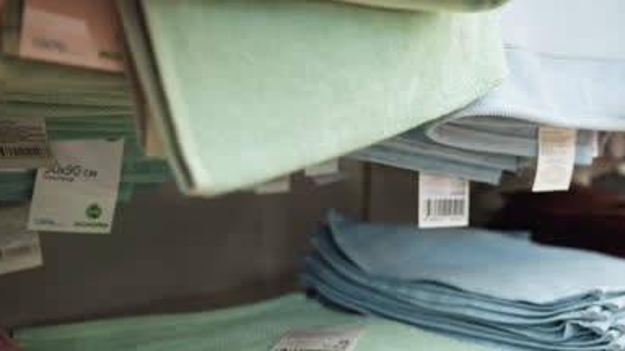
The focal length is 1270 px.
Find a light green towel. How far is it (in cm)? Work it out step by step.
Position in the image: (290, 77)
Endpoints: (140, 77), (502, 73)
Apparent size = √((502 - 140)² + (77 - 73)²) = 362 px
Physical size ≈ 20.8 cm
Distance = focal length × physical size / apparent size = 1270 × 20.8 / 362 = 73.0 cm
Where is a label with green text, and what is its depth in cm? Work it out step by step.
Position in the image: (78, 189)
Endpoints: (46, 229), (118, 140)
Apparent size = √((118 - 46)² + (229 - 140)²) = 114 px
Physical size ≈ 9.4 cm
Distance = focal length × physical size / apparent size = 1270 × 9.4 / 114 = 104.7 cm
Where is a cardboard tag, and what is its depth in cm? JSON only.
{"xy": [70, 15], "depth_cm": 72.4}
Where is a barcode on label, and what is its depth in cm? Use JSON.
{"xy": [8, 151], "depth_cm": 92.5}
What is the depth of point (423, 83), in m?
0.838
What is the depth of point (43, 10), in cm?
71.4
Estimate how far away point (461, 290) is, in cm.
112.4
